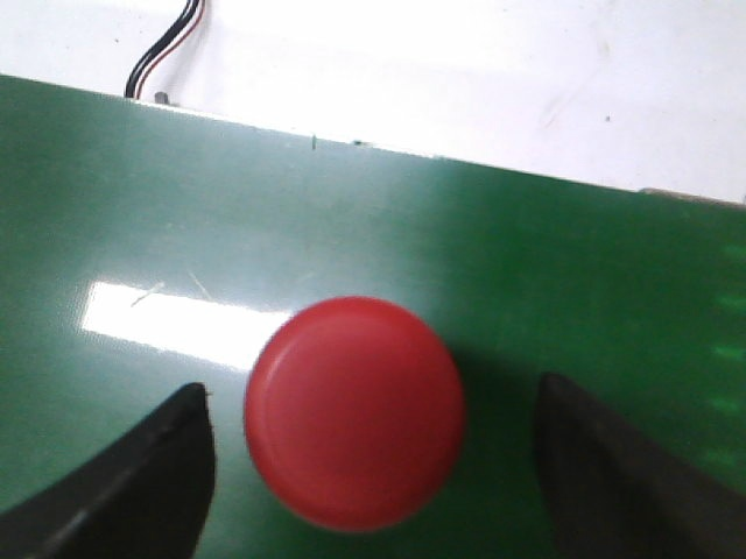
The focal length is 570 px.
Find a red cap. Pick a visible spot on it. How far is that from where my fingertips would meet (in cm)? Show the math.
Where the fingertips would meet: at (384, 423), depth ≈ 11.7 cm
Red cap: at (354, 412), depth ≈ 10.1 cm
Forward = object depth − fingertip depth = 10.1 − 11.7 = -1.6 cm
Right of the fingertips ≈ -0.6 cm
Down from the fingertips ≈ -0.6 cm
Straight-line distance = √(forward² + right² + down²) = √((-1.6)² + (-0.6)² + (-0.6)²) = 1.8 cm
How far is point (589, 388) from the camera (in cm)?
17.0
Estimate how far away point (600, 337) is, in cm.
17.2
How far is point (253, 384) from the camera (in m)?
0.106
